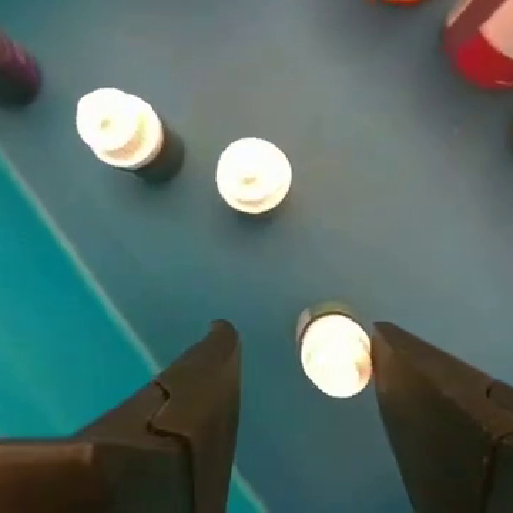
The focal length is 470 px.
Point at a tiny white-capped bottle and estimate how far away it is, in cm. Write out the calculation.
Pixel: (133, 141)
Edges: (114, 165), (146, 101)
Span in the image = √((146 - 114)² + (165 - 101)²) = 72 px
Real span ≈ 1.8 cm
Depth = focal length × real span / span in the image = 470 × 1.8 / 72 = 11.8 cm
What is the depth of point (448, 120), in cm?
14.8
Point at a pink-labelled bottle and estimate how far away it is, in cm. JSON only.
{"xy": [509, 36], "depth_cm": 11.3}
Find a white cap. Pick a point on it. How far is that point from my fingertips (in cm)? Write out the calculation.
Where the fingertips would meet: pixel (307, 338), depth ≈ 10.9 cm
White cap: pixel (252, 166), depth ≈ 10.6 cm
Forward = object depth - fingertip depth = 10.6 - 10.9 = -0.3 cm
Right of the fingertips ≈ -1.3 cm
Down from the fingertips ≈ -4.0 cm
Distance = √(forward² + right² + down²) = √((-0.3)² + (-1.3)² + (-4.0)²) = 4.2 cm
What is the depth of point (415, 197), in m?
0.15
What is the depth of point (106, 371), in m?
0.13
